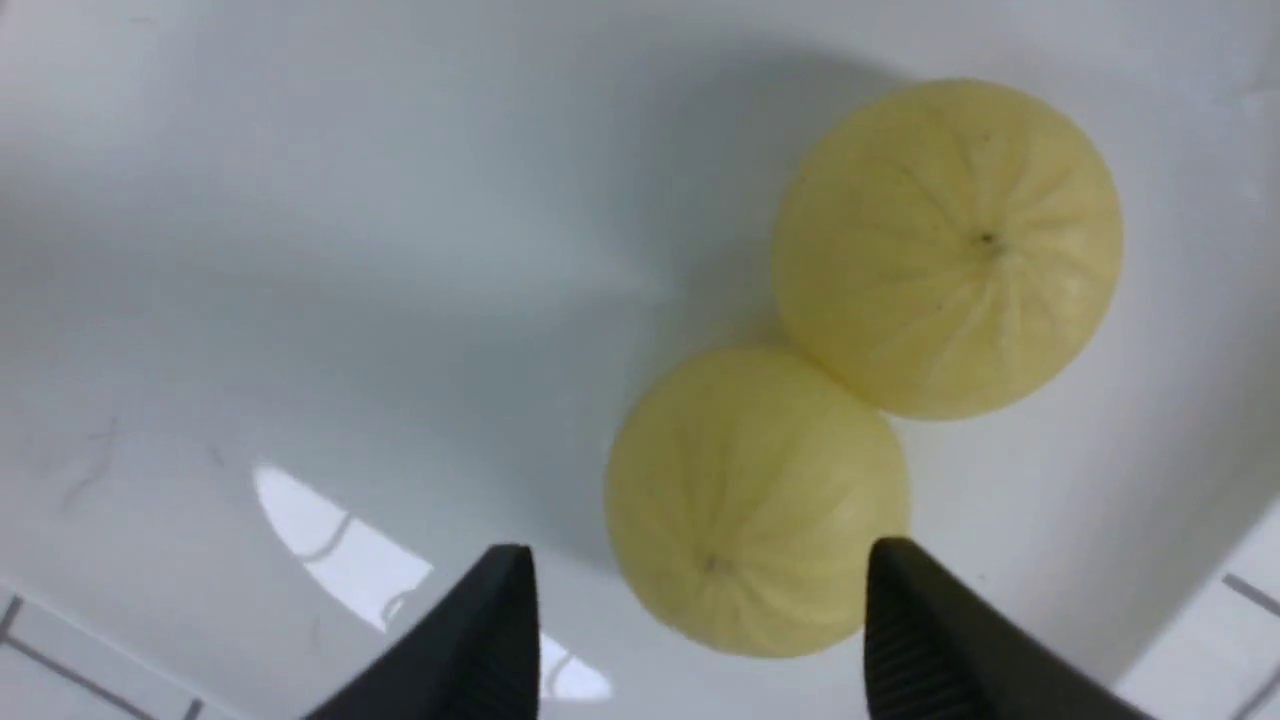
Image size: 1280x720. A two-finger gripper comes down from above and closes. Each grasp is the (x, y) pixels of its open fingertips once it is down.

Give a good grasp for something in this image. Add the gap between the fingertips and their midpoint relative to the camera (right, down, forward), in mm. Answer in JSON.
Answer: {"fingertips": [[693, 262], [986, 463]], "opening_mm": 64, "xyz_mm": [32, -2, 162]}

